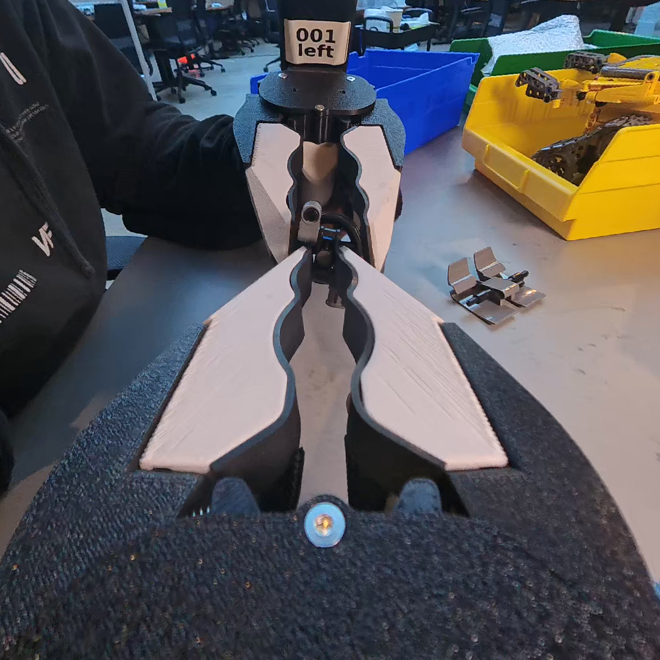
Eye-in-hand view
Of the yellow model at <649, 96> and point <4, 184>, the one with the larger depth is the yellow model at <649, 96>.
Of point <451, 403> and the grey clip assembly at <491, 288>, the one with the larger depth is the grey clip assembly at <491, 288>.
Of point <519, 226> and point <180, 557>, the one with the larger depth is point <519, 226>.
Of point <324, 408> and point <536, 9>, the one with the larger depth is point <536, 9>.
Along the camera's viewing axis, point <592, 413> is 21cm out.
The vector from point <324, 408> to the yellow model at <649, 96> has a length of 38cm.
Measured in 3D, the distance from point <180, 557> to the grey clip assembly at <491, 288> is 26cm.
